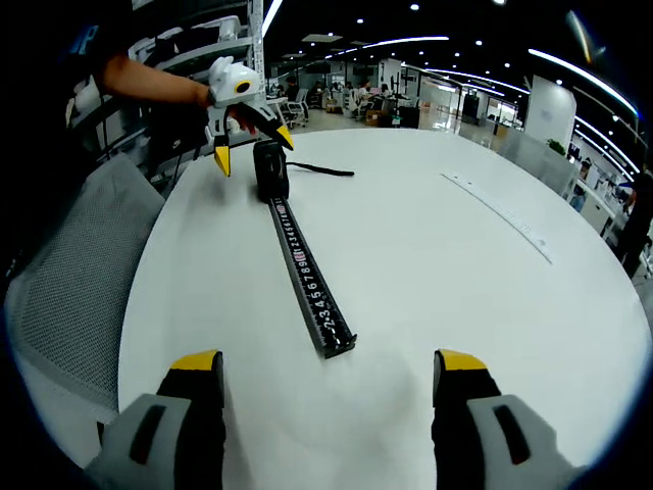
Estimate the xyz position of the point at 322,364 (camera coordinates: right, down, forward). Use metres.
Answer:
(-0.005, 0.086, 0.148)

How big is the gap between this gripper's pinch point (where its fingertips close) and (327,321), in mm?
35

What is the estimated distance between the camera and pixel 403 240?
24.6 centimetres

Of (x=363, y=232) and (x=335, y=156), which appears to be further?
(x=335, y=156)

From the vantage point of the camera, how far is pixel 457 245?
0.786 ft

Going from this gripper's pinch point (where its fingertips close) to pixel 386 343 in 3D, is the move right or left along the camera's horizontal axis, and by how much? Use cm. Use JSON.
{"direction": "right", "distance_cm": 4.2}

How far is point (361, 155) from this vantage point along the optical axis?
1.455 ft

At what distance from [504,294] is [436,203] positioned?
0.178 m

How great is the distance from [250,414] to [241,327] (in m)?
0.077

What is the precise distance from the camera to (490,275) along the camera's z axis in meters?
0.204

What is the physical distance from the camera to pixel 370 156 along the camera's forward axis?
1.454 ft

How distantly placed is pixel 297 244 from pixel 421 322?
143 millimetres

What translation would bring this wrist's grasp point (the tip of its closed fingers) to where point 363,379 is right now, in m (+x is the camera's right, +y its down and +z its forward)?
(0.021, 0.032, 0.013)

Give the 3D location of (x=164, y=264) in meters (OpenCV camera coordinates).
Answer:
(-0.212, 0.016, 0.218)

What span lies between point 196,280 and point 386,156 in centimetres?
44.3

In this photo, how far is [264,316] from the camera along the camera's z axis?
0.580 feet

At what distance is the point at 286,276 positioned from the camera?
8.24 inches

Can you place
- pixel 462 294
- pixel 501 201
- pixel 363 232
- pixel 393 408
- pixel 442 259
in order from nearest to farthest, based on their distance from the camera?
1. pixel 393 408
2. pixel 462 294
3. pixel 442 259
4. pixel 363 232
5. pixel 501 201

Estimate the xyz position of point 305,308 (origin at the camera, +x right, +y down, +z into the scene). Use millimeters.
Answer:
(-21, 49, 183)

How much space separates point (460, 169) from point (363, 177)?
273 millimetres

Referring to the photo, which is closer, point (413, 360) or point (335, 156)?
point (413, 360)

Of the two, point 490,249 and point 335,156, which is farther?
point 335,156

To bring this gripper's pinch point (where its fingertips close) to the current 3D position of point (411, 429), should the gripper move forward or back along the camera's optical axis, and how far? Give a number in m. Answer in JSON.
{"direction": "back", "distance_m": 0.019}

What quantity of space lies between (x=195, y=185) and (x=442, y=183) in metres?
0.500

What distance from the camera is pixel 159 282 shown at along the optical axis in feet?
0.651

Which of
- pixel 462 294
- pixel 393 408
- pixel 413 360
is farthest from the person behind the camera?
pixel 462 294

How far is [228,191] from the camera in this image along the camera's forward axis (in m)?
0.339
